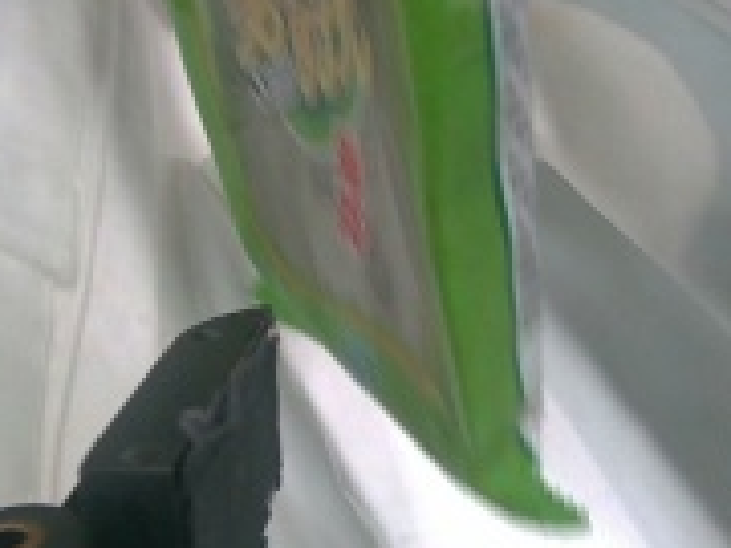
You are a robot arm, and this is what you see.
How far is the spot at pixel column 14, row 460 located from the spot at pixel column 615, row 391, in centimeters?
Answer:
15.9
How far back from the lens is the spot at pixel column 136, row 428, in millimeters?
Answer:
78
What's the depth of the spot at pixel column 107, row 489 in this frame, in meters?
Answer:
0.071
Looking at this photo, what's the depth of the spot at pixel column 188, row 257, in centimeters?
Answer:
23.0
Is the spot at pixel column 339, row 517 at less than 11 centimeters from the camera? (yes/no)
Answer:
no
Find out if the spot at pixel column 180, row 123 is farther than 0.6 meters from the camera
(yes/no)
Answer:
no
